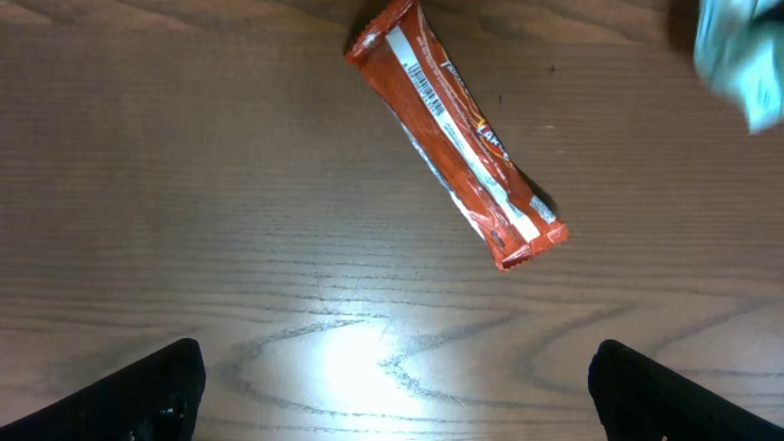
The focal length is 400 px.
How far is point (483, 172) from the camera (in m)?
0.25
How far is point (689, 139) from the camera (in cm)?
27.1
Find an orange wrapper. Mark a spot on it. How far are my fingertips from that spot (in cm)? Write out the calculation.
Where the fingertips would meet: pixel (391, 362), depth ≈ 9.5 cm
Orange wrapper: pixel (398, 55), depth ≈ 22.9 cm
Ahead = object depth - fingertip depth = 22.9 - 9.5 = 13.4 cm
Right of the fingertips ≈ 0.3 cm
Down from the fingertips ≈ -12.9 cm
Total distance = √(ahead² + right² + down²) = √(13.4² + 0.3² + (-12.9)²) = 18.6 cm
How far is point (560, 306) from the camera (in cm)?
28.5
